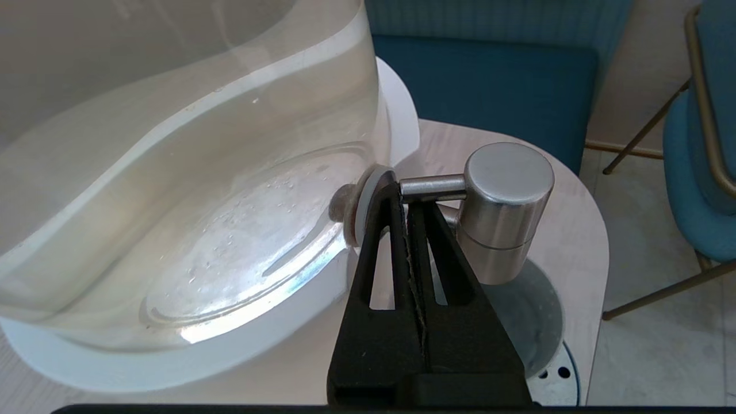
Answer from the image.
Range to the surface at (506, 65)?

about 104 cm

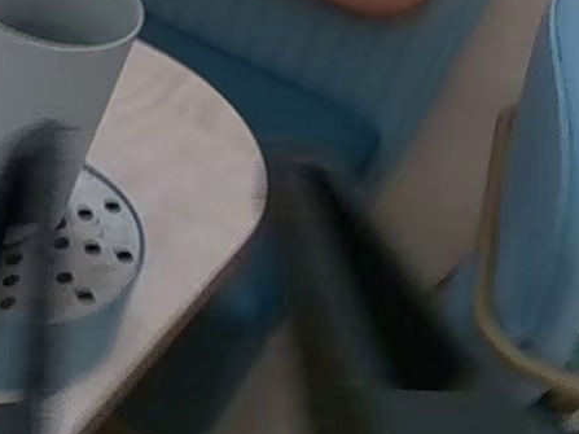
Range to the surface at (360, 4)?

about 132 cm

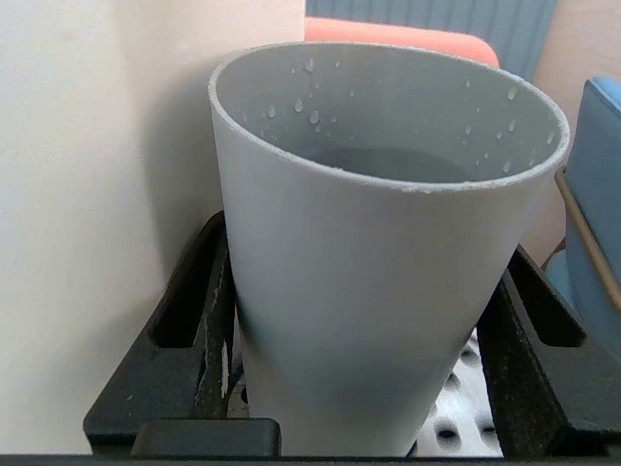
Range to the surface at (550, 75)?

about 105 cm

